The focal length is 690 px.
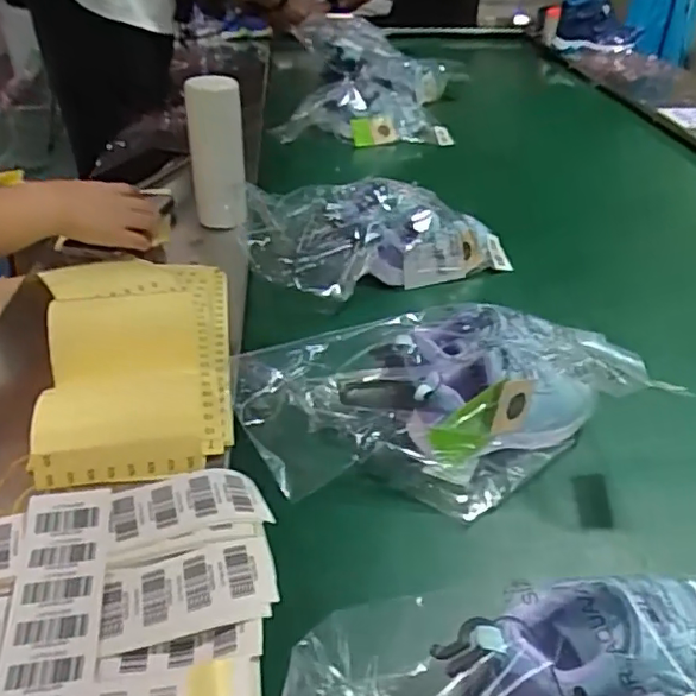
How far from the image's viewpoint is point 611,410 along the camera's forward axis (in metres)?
0.588

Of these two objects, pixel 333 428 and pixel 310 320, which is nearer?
pixel 333 428

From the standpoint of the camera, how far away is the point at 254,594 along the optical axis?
0.397m

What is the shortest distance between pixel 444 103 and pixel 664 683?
1334 millimetres

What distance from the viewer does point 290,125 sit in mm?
1146

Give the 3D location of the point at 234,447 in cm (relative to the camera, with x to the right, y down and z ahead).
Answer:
(-8.5, 7.4, 51.7)

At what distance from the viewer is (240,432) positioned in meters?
0.524

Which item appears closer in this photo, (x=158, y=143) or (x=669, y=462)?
(x=669, y=462)

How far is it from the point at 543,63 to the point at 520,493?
4.664ft

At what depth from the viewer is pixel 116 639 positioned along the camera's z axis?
0.381 meters

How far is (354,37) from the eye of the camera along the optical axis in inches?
54.64

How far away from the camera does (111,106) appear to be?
1070 millimetres

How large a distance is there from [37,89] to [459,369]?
4.617ft

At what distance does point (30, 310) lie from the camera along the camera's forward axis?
0.726 metres

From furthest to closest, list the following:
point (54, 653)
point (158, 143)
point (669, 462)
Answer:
point (158, 143), point (669, 462), point (54, 653)

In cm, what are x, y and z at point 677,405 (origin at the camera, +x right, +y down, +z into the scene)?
(28.5, 5.0, 59.5)

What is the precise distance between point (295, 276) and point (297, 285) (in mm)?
12

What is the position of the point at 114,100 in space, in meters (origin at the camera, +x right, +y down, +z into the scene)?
(-0.364, -0.386, 1.074)

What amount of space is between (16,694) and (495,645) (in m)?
0.247

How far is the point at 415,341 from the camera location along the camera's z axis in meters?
0.591

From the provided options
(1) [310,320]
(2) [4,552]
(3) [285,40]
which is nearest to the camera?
(2) [4,552]

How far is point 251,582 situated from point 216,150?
51.0cm
